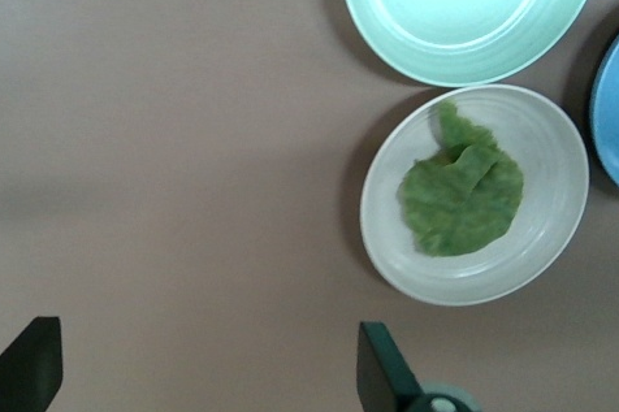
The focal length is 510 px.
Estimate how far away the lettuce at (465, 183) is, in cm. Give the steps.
Actual size ≈ 11.7 cm
Edges: (429, 255), (491, 135)
Size in the image = sqrt((491 - 429)^2 + (255 - 135)^2) = 135 px
Depth = focal length * actual size / size in the image = 510 * 11.7 / 135 = 44.2 cm
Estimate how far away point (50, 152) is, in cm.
40.9
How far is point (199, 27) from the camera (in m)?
0.390
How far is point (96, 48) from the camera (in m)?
0.389
